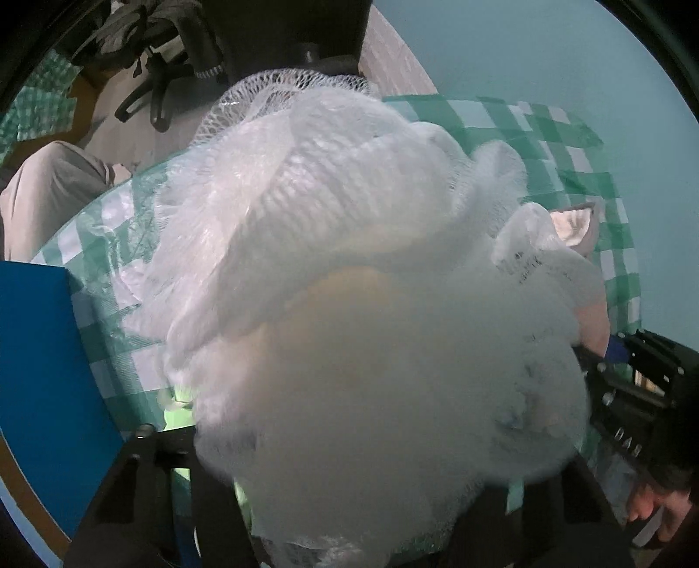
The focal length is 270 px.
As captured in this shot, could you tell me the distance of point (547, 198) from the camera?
17.3 centimetres

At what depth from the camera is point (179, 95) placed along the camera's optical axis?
78.1 cm

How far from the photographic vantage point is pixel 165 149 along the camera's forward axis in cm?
78.8

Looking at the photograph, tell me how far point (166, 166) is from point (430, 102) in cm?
20.4

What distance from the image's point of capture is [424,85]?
49.0cm

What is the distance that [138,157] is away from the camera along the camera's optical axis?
2.536ft

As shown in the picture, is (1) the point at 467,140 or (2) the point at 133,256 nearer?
(2) the point at 133,256

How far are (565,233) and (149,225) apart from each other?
0.331m

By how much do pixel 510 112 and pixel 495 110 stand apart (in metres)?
0.021

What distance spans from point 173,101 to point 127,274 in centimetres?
124.1

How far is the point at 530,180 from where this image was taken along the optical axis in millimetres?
171

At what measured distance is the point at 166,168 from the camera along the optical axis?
144 millimetres

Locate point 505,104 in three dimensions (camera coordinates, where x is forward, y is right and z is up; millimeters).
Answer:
(171, 148, 178)

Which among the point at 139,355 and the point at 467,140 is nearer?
the point at 139,355

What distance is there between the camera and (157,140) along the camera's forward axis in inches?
30.77

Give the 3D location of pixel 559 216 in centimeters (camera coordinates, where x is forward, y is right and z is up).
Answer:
(17.3, 18.4, 6.8)

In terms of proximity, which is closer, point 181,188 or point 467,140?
point 181,188

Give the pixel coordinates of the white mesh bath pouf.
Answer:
[350,284]
